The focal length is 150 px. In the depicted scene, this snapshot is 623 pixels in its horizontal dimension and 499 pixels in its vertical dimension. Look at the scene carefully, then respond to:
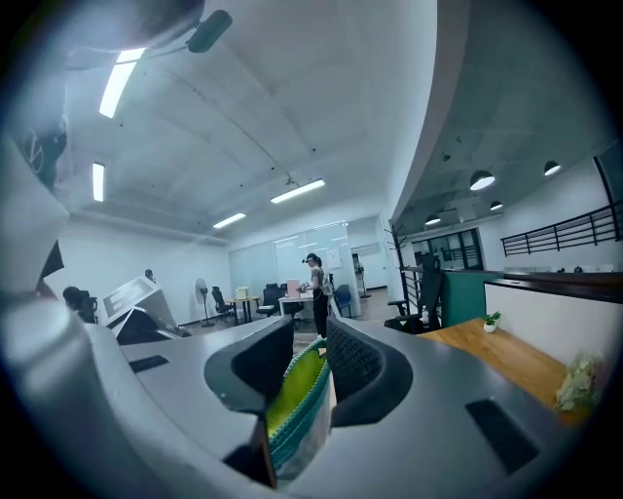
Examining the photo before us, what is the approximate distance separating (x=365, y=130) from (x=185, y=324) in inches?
267.27

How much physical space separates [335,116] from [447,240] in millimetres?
5835

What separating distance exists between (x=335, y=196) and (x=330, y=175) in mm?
581

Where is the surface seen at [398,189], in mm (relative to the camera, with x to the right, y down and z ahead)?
(1402, -913, 2065)

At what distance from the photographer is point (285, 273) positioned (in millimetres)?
4131

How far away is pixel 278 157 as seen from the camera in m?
2.987

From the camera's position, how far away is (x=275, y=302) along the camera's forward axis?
3799 mm

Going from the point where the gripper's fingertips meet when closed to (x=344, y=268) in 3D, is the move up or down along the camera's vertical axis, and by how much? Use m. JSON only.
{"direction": "down", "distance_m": 0.480}

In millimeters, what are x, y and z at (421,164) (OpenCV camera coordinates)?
(1223, -916, 1284)

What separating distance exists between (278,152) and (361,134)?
1.796 m

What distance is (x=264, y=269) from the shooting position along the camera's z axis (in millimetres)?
4411

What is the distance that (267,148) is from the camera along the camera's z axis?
271.0 cm

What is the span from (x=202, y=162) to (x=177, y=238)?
257.9cm

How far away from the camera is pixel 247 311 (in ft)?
12.887

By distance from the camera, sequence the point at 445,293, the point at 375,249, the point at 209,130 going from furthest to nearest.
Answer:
the point at 375,249
the point at 209,130
the point at 445,293

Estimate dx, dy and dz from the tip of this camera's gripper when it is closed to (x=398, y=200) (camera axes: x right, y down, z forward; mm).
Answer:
(1486, -836, 2103)

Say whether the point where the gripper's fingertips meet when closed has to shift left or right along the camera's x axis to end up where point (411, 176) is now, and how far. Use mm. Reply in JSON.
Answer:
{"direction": "right", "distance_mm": 1270}

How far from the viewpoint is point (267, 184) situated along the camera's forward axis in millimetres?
3839

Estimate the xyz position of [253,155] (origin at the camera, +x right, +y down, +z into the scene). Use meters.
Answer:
(-1.256, -2.002, 2.812)

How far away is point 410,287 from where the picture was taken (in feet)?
8.627

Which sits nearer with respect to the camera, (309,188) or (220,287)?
(309,188)

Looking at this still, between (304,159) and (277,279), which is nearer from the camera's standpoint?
(304,159)

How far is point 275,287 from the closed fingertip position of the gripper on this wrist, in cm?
421.6

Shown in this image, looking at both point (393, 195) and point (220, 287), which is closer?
point (393, 195)

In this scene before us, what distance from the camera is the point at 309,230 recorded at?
3959mm

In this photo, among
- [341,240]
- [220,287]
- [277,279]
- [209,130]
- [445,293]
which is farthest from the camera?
[220,287]

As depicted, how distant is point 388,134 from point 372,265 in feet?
15.230
